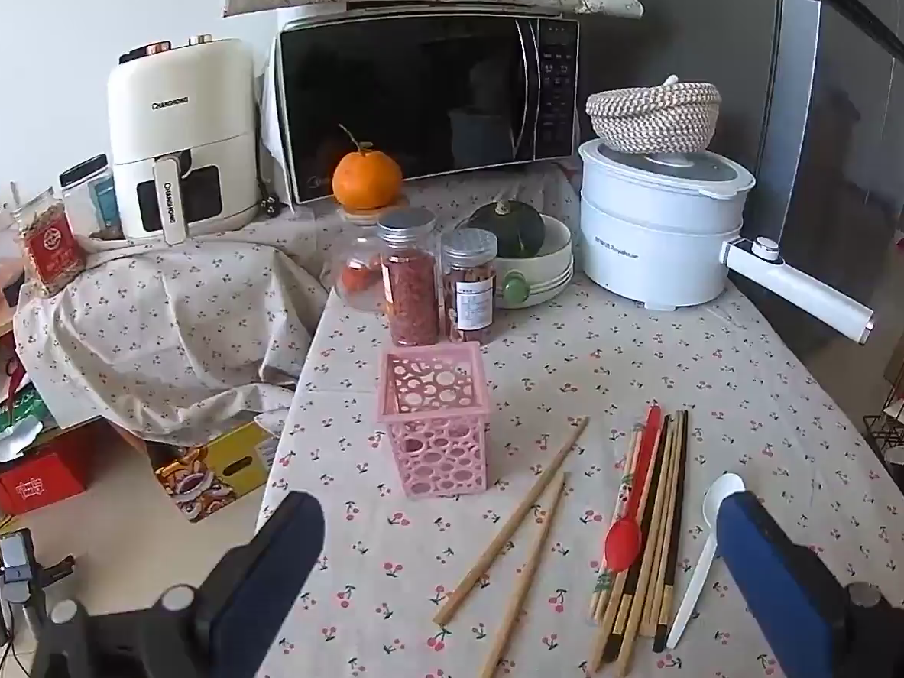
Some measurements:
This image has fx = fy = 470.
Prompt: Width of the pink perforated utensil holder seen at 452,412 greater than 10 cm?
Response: no

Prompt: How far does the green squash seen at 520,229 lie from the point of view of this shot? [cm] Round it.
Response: 55

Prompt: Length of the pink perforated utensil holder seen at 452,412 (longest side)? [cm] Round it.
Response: 12

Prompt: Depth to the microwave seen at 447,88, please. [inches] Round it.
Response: 22

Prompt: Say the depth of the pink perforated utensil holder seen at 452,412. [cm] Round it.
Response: 30

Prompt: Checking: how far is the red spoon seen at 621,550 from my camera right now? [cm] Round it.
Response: 32

